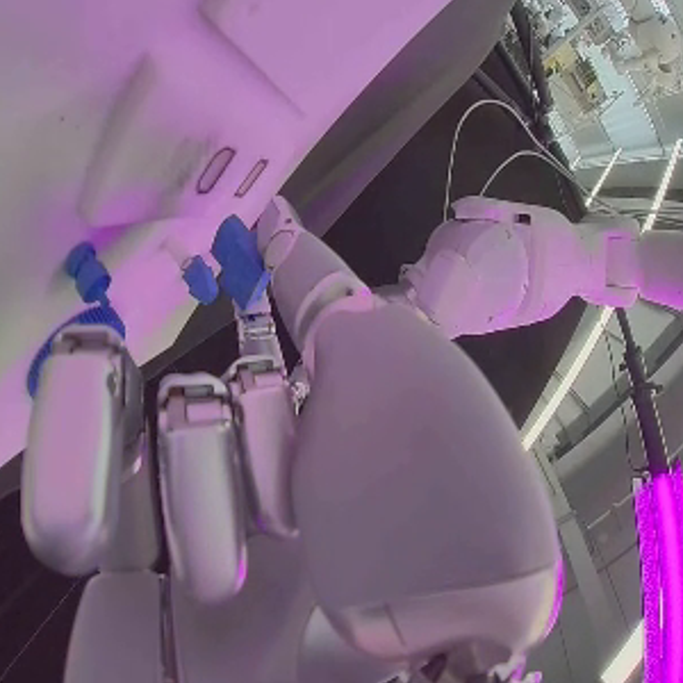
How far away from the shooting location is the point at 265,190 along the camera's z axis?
0.198 m

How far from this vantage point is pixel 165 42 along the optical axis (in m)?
0.064

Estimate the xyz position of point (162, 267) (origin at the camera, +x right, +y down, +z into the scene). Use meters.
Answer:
(-0.111, -0.037, 0.169)

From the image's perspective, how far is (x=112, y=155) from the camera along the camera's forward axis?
0.074 metres

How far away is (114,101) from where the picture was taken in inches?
2.54

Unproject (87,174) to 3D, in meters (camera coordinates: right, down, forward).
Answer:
(-0.082, -0.044, 0.073)

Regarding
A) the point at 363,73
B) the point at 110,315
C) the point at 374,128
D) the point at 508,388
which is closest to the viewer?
the point at 110,315

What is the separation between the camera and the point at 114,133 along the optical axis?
0.070m

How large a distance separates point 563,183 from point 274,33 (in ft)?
2.305

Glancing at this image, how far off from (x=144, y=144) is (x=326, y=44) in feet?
0.293

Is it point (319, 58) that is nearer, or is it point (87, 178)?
point (87, 178)

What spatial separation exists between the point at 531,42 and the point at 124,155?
72.0cm

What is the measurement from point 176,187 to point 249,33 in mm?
60

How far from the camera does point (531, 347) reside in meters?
1.165

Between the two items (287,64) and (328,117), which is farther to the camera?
(328,117)

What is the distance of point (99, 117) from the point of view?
0.063 metres

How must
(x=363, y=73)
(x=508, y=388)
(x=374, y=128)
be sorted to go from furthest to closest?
(x=508, y=388) > (x=374, y=128) > (x=363, y=73)

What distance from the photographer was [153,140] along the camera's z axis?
0.083 m

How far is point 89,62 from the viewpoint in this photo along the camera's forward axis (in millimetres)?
49

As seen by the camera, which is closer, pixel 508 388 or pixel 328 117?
pixel 328 117

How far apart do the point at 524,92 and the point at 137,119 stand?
0.771 meters

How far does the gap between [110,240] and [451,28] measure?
0.306 metres

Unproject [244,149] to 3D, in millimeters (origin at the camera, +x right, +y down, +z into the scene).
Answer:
(-47, -77, 136)
